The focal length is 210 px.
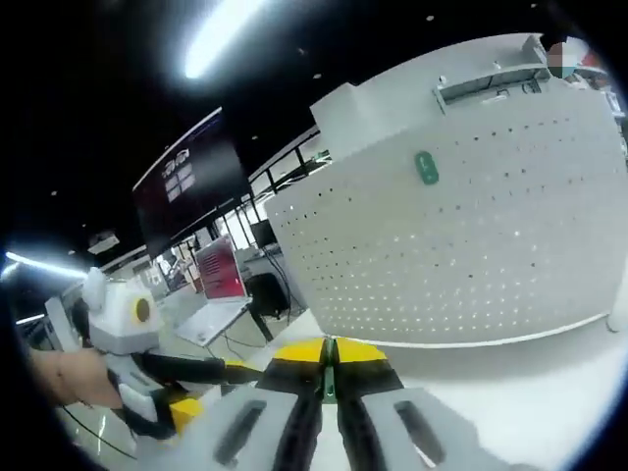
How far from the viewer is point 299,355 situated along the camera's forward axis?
8.2 cm

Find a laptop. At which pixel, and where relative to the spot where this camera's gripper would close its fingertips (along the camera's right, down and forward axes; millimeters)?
(211,314), offset (-459, 230, 555)

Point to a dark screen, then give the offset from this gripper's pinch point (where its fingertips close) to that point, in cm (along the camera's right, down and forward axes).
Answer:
(191, 177), offset (-47.6, -27.6, 45.4)

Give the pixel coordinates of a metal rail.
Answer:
(491, 78)

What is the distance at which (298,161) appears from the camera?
413.4 cm

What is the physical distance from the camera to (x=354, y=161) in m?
0.29

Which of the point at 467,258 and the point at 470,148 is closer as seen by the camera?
the point at 470,148

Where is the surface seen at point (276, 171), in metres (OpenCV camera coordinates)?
(-1.196, -1.655, 4.635)

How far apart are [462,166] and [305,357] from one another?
259 millimetres

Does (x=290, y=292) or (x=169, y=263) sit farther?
(x=169, y=263)

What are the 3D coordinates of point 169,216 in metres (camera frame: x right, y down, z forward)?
(-0.600, -0.094, 0.621)

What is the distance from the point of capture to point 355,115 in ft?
8.06

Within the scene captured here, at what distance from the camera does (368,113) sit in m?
2.40

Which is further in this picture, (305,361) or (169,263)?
(169,263)

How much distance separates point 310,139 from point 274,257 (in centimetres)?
248.1

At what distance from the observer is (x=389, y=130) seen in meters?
2.42

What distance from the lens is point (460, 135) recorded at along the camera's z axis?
0.19 meters

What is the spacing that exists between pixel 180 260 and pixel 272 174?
9.877 ft

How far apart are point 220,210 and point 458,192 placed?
637 mm

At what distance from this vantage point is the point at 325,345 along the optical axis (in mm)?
98

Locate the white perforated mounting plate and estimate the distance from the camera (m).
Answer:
[471, 244], 0.232 m
